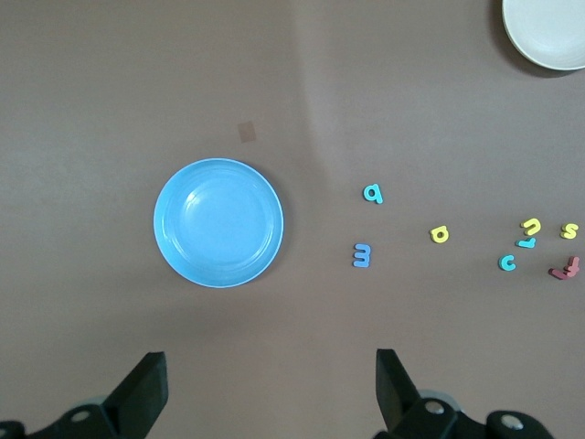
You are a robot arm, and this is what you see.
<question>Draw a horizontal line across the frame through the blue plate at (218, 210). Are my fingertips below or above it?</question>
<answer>below</answer>
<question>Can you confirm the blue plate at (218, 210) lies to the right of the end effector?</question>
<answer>no</answer>
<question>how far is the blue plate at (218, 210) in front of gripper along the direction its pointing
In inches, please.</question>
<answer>15.6 inches</answer>
